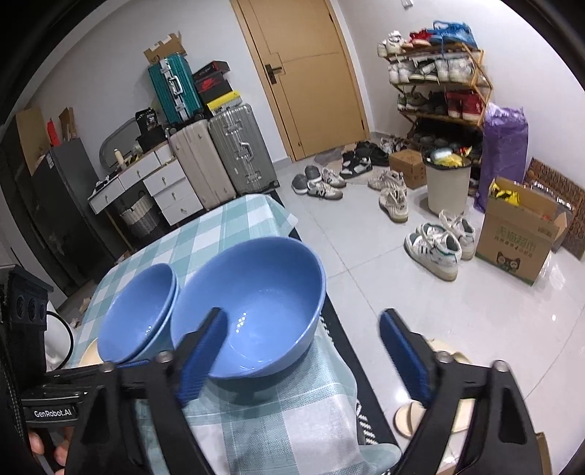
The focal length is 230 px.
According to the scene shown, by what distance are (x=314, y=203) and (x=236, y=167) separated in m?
0.746

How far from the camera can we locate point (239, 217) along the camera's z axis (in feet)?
1.889

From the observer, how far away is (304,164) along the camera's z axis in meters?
2.266

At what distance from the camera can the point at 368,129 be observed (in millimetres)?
2538

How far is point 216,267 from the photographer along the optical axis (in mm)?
289

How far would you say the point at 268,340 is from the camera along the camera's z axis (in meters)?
0.264

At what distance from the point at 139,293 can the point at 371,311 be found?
0.753 metres

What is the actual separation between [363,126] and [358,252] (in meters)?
2.228

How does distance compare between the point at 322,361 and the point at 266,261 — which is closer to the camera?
the point at 322,361

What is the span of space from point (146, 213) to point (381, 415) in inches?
89.80

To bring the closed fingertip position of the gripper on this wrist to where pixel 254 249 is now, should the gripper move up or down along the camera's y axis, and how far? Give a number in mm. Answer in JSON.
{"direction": "up", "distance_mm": 41}

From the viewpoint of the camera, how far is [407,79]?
1.066 meters

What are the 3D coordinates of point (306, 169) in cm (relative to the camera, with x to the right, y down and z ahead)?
(3.4, -70.8, 183.1)

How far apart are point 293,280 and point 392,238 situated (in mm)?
899

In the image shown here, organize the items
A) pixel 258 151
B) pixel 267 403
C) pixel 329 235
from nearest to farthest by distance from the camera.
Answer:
pixel 267 403, pixel 329 235, pixel 258 151

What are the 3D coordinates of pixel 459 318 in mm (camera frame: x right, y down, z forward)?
(571, 240, 646)

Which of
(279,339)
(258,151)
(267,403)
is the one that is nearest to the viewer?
(267,403)

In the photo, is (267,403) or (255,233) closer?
(267,403)

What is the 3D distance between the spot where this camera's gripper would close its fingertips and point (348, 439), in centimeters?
15.7

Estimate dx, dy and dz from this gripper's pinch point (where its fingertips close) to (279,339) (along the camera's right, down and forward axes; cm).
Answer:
(-3.0, 7.2, 13.2)

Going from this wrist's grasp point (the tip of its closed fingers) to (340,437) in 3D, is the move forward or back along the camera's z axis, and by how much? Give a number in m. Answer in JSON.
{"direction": "forward", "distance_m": 0.034}

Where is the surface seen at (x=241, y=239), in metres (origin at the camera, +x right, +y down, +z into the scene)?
(-0.139, -0.029, 0.491)

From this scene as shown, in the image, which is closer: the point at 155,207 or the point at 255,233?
the point at 255,233

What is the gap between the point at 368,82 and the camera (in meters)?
2.054

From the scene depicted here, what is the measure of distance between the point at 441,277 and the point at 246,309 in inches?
31.87

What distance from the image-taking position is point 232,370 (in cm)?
22.2

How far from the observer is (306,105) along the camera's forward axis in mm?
2135
